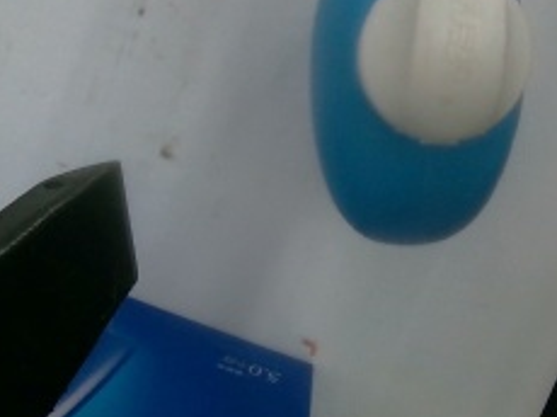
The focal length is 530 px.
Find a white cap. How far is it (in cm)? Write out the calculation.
Position in the image: (444, 32)
Edges: (366, 93), (522, 15)
Apparent size = √((522 − 366)² + (93 − 15)²) = 174 px
Actual size ≈ 3.1 cm
Depth = focal length × actual size / apparent size = 530 × 3.1 / 174 = 9.4 cm
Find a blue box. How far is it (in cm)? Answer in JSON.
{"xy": [180, 389], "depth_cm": 23.4}
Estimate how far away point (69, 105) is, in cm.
28.3
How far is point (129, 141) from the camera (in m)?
0.29
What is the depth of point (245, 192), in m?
0.29
